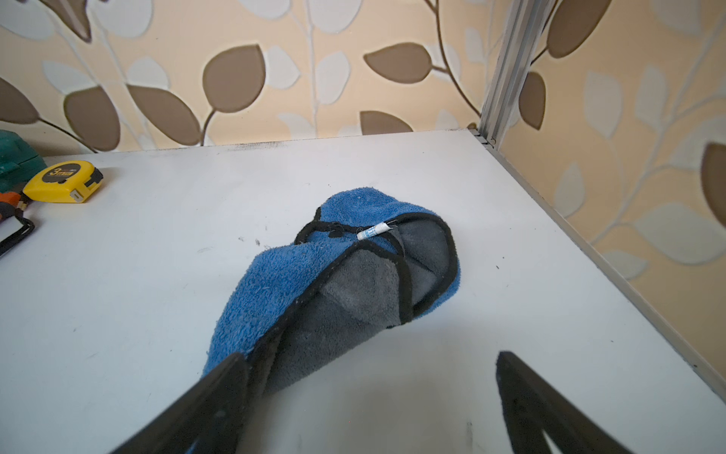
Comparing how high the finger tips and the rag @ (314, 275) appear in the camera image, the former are lower.
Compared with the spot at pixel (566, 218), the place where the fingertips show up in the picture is lower.
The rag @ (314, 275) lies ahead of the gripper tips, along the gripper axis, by 0.08 meters.
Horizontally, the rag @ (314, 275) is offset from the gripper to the left.
